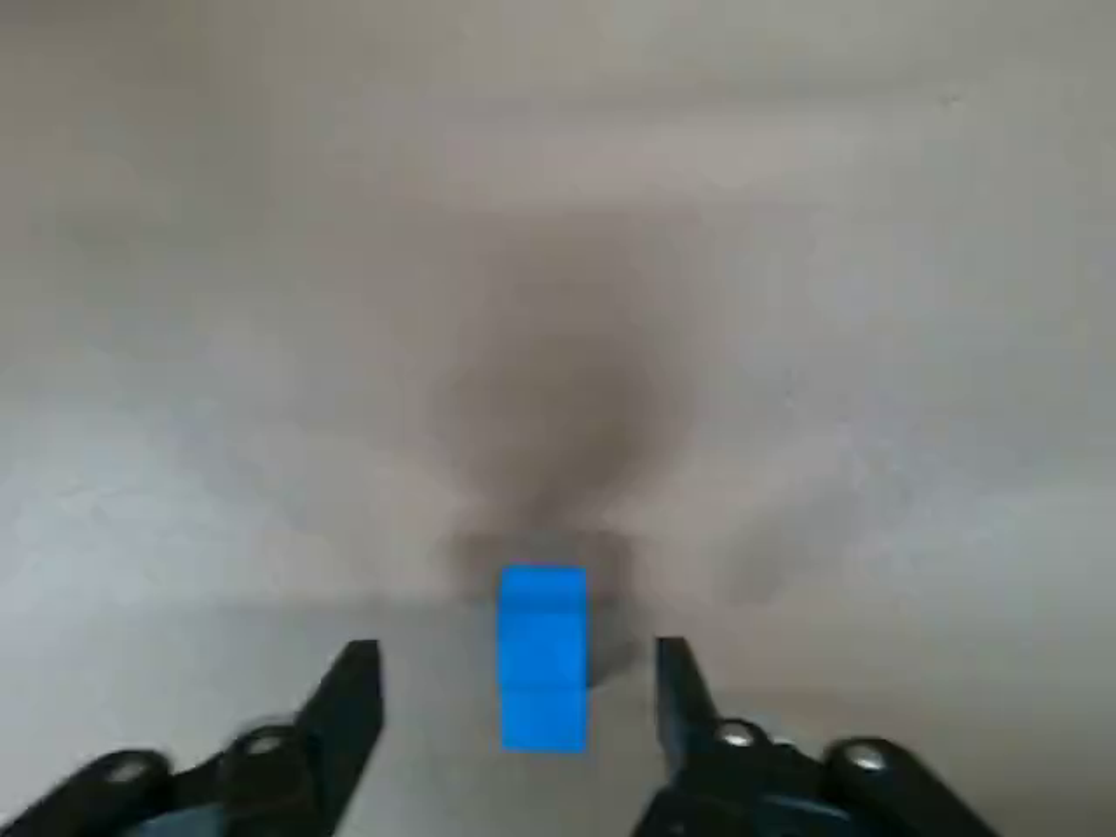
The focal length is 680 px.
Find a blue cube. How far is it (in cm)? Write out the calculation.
Pixel: (544, 654)
Endpoints: (542, 565), (542, 752)
Span in the image = 752 − 565 = 187 px
True span ≈ 4.1 cm
Depth = focal length × true span / span in the image = 680 × 4.1 / 187 = 14.9 cm
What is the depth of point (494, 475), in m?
0.156
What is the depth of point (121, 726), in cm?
18.3
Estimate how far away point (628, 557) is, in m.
0.163
